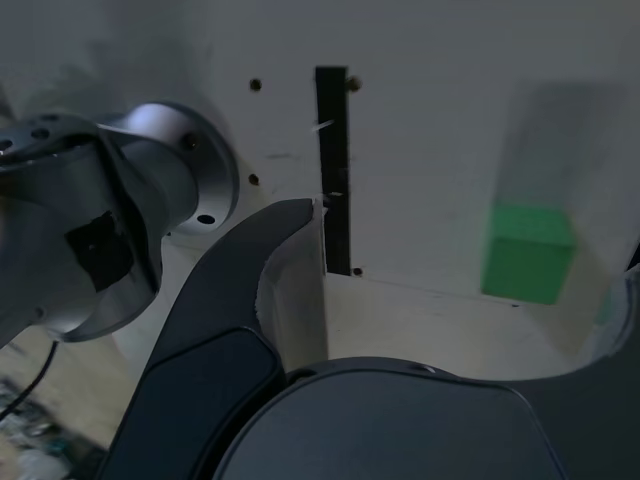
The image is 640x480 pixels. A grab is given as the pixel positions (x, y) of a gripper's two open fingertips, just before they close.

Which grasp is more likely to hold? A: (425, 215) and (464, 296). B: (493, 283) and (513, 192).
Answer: B

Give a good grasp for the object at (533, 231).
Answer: [[463, 235], [578, 251]]

